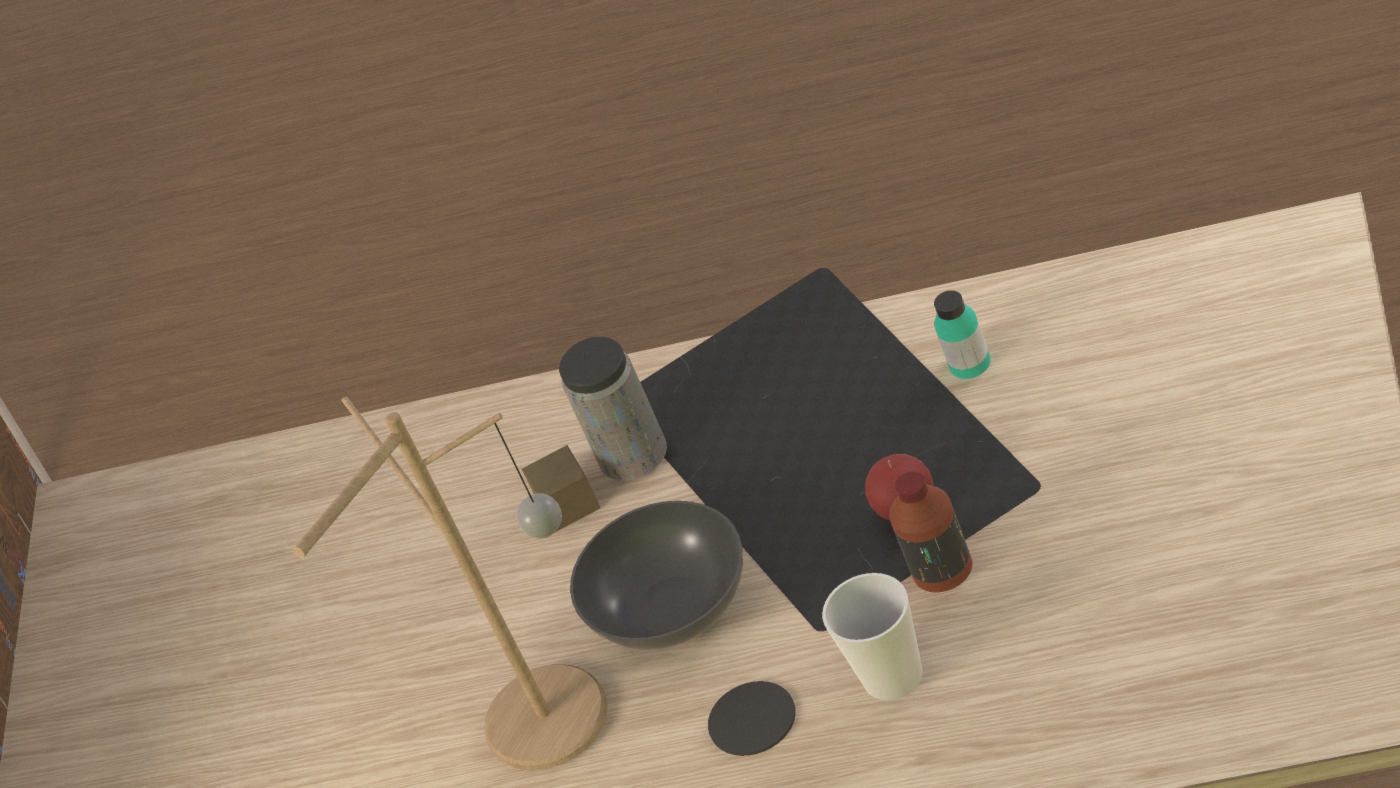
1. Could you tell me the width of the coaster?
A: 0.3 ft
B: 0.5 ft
A: 0.3 ft
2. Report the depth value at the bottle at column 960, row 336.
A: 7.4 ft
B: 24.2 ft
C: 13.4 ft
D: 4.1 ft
C: 13.4 ft
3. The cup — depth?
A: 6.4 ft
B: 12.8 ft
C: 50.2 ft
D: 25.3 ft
B: 12.8 ft
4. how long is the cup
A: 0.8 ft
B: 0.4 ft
B: 0.4 ft
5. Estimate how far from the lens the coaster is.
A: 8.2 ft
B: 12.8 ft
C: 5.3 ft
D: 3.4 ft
B: 12.8 ft
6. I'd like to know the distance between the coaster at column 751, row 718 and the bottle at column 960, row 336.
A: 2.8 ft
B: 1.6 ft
B: 1.6 ft
